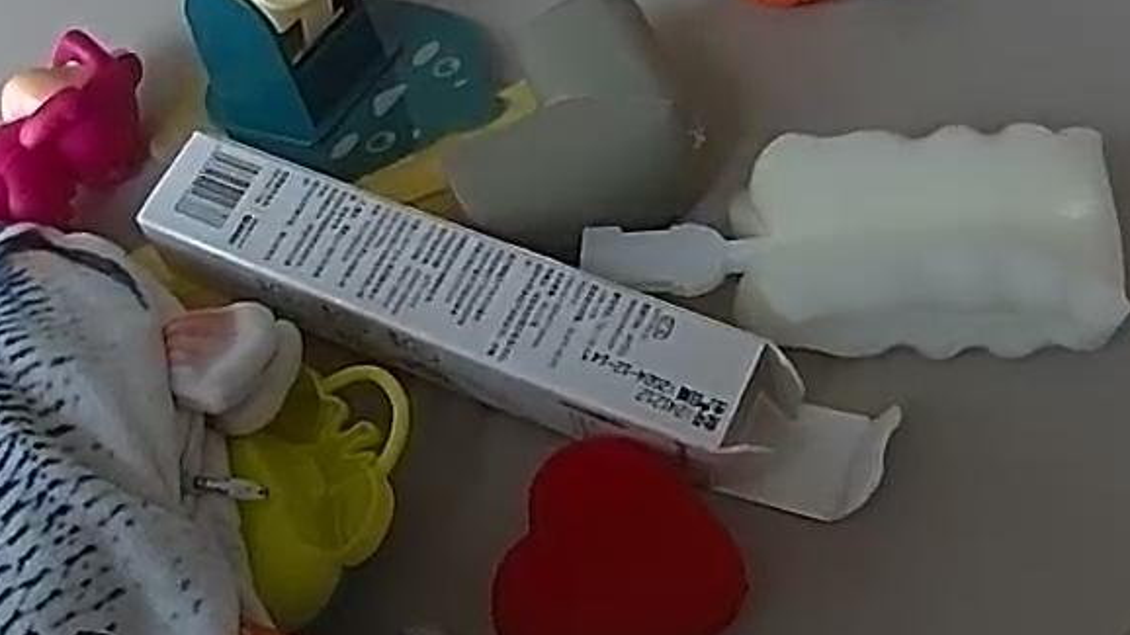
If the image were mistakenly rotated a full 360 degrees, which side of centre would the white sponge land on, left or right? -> right
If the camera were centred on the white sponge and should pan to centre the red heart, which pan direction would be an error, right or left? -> right
